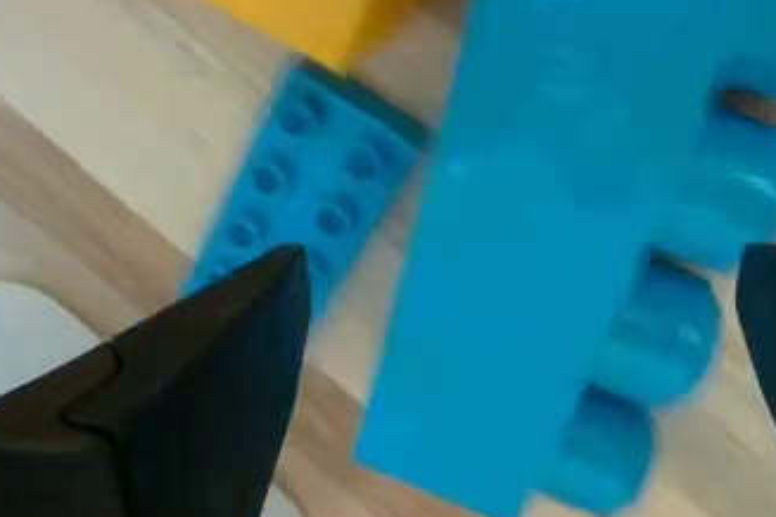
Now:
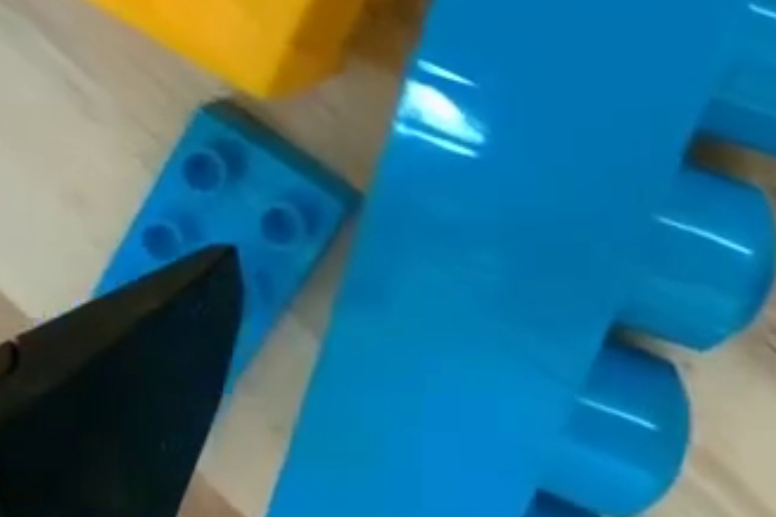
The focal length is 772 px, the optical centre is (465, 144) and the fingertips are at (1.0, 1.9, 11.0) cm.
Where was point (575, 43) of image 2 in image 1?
[604, 17]
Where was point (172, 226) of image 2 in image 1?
[274, 168]
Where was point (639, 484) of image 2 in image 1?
[675, 379]
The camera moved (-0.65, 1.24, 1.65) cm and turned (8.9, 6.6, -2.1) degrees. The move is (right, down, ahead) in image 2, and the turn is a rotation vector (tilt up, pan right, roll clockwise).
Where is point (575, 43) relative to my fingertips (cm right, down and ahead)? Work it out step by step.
In image 1: (604, 17)
Lens distortion: small
Without the rotation = (604, 17) rotated by (-8.9, -6.6, 2.1) degrees = (515, 142)
Shift in y = 142 - 43 = 99 px
Pixels from centre = 142 - 144 = -2 px
Depth = (focal length · move down - pixels from centre · move ahead) / shift = (772 · 1.24 - (-2) · 1.65) / 99 = (957.28 - (-3.3)) / 99 = 960.58 / 99 = 9.7 cm
Right of the camera = (x - centre x) · depth / focal length = (575 - 465) · 9.7 / 772 = 1.4 cm
Down from the camera = (y - centre y) · depth / focal length = (43 - 144) · 9.7 / 772 = -1.3 cm
From the fingertips = (right, down, depth) - fingertips = (1.4, -1.3, 9.7) - (1.0, 1.9, 11.0) = (0.4, -3.2, -1.3) cm
Would the fingertips close on that exact spot? no
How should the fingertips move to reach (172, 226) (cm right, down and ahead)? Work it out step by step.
In image 1: (274, 168)
Lens distortion: small
Without the rotation = (274, 168) rotated by (-8.9, -6.6, 2.1) degrees = (169, 284)
Shift in y = 284 - 226 = 58 px
Pixels from centre = 284 - 144 = 140 px
Depth = (focal length · move down - pixels from centre · move ahead) / shift = (772 · 1.24 - 140 · 1.65) / 58 = (957.28 - 231) / 58 = 726.28 / 58 = 12.5 cm
Right of the camera = (x - centre x) · depth / focal length = (172 - 465) · 12.5 / 772 = -4.7 cm
Down from the camera = (y - centre y) · depth / focal length = (226 - 144) · 12.5 / 772 = 1.3 cm
From the fingertips = (right, down, depth) - fingertips = (-4.7, 1.3, 12.5) - (1.0, 1.9, 11.0) = (-5.7, -0.6, 1.5) cm
Would the fingertips close on that exact spot? no
